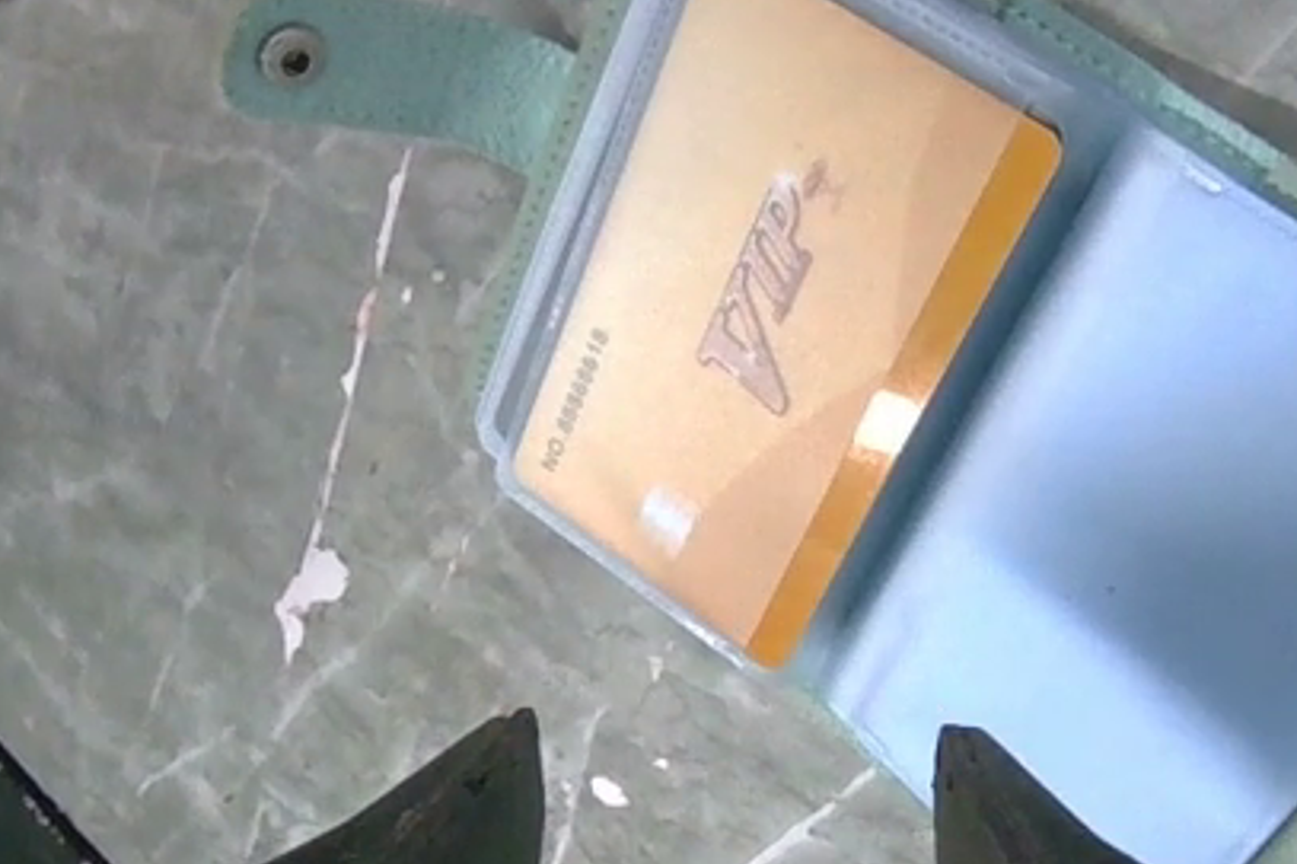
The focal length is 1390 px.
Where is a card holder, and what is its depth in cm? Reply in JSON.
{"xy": [1241, 505], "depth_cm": 16.3}
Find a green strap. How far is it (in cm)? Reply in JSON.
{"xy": [339, 58], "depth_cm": 23.5}
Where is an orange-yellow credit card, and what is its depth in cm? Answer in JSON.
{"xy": [830, 192], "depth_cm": 17.7}
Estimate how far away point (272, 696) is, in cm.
30.4
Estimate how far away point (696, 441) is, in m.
0.198
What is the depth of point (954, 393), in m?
0.180
